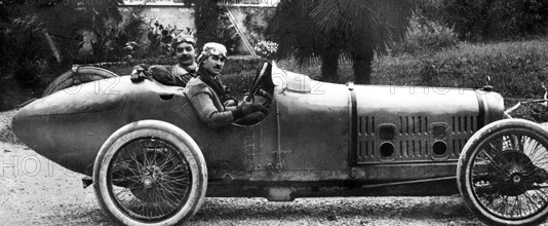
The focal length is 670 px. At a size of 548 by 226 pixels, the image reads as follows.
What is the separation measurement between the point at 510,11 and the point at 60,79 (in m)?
11.1

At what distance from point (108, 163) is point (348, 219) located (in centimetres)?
183

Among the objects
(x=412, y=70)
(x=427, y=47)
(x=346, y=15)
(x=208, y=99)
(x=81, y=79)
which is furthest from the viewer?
(x=427, y=47)

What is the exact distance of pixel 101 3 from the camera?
9689 millimetres

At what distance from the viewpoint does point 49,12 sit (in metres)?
10.9

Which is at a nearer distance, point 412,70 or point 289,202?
point 289,202

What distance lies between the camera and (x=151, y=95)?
510 centimetres

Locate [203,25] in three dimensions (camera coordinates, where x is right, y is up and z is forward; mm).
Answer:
(-1136, 1419, 10925)

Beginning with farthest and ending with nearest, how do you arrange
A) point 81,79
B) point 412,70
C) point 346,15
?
1. point 412,70
2. point 346,15
3. point 81,79

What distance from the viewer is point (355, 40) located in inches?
341

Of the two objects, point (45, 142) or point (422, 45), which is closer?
point (45, 142)

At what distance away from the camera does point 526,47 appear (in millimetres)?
12940

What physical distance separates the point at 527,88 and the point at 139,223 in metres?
7.74

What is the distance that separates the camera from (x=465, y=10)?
15002mm

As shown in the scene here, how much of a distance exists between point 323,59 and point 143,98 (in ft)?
14.4

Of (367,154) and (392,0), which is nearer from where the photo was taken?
(367,154)

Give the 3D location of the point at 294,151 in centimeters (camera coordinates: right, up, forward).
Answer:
(15, -29, 504)

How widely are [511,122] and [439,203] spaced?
1.13 m

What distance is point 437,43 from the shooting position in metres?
14.7

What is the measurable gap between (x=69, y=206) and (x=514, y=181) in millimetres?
3611

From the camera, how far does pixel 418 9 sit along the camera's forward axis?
908 centimetres

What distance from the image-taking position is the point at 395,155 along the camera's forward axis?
5.08 m

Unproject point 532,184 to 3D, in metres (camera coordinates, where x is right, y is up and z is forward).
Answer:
(1.86, -0.51, 4.82)
